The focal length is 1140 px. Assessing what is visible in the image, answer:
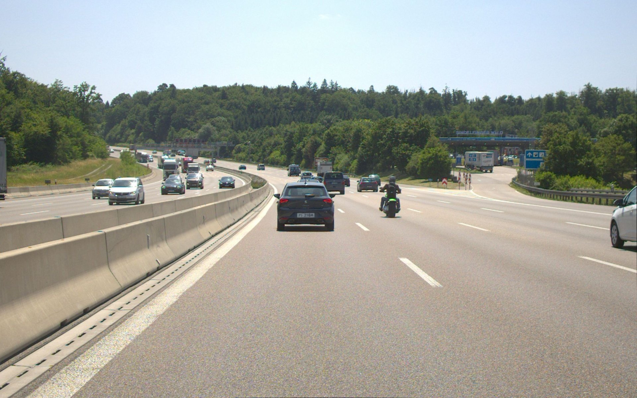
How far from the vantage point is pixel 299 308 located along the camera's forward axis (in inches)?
555

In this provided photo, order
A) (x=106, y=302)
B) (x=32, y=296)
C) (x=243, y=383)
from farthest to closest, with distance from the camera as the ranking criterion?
(x=106, y=302) → (x=32, y=296) → (x=243, y=383)

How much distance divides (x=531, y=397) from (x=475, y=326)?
13.6 ft

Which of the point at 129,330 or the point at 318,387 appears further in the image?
the point at 129,330

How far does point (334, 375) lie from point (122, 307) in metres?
5.73

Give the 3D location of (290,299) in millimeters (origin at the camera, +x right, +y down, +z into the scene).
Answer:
(-338, 1382, 15035)

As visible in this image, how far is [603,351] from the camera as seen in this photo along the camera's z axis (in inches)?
412

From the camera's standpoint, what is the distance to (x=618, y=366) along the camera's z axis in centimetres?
965

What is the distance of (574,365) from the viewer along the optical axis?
9.62 metres

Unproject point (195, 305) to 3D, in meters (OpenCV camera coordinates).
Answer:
(-1.52, 1.39, 14.32)

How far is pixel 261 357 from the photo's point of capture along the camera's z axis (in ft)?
33.1

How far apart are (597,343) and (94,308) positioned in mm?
5524

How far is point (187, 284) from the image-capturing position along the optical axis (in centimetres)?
1729

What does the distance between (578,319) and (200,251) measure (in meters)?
12.1

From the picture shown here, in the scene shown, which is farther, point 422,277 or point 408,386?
point 422,277

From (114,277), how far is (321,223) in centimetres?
1709

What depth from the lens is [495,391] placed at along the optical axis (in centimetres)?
850

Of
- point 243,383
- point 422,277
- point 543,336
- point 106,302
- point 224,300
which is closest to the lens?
point 243,383

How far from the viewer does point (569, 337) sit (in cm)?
1145

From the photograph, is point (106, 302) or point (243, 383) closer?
point (243, 383)

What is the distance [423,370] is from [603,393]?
1.61 meters

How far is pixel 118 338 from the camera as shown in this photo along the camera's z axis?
447 inches

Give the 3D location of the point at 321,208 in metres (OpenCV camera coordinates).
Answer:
(0.14, 0.39, 31.87)
